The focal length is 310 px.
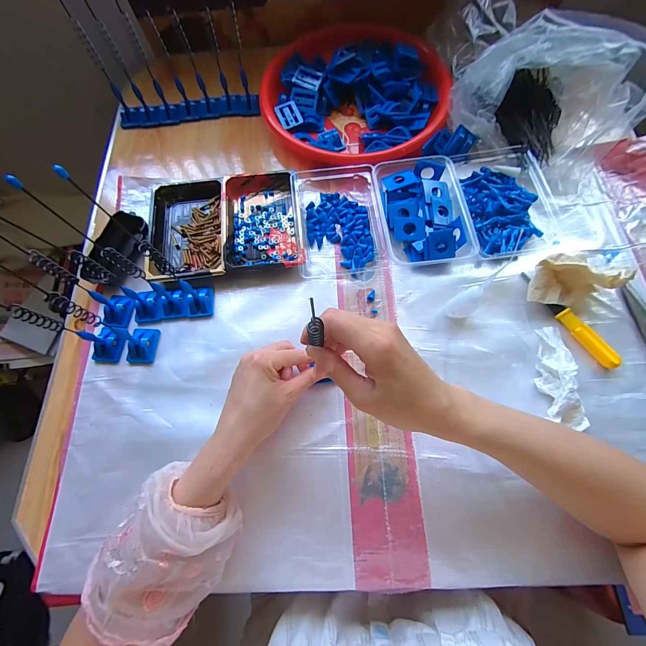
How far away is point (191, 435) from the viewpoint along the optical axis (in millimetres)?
357

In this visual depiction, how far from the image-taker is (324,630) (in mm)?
316

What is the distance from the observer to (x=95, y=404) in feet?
1.240

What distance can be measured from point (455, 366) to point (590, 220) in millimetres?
302

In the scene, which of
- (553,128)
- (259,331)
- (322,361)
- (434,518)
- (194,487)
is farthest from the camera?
(553,128)

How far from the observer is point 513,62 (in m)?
0.418

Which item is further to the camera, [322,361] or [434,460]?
[434,460]

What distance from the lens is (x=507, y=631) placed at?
29.6 centimetres

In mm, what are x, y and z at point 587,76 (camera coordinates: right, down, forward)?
(370, -345, 429)

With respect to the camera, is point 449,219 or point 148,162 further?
point 148,162

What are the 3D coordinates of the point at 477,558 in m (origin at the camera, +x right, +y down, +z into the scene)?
(0.159, 0.242, 0.317)

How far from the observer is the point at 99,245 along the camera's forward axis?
0.427m

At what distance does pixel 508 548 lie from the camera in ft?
1.047

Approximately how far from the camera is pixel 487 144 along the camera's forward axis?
46.9cm

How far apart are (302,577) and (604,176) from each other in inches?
26.26

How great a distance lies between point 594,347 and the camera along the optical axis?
36.3 cm

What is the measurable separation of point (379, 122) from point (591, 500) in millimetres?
555

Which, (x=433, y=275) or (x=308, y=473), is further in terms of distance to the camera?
(x=433, y=275)

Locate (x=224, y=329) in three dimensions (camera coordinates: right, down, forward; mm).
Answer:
(-129, 9, 404)

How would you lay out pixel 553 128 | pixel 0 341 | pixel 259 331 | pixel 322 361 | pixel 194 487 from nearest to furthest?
pixel 322 361 → pixel 194 487 → pixel 259 331 → pixel 553 128 → pixel 0 341

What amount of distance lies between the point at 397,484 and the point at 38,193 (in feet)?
4.748

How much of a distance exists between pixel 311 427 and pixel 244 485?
0.092 meters

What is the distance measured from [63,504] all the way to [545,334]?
58.7cm
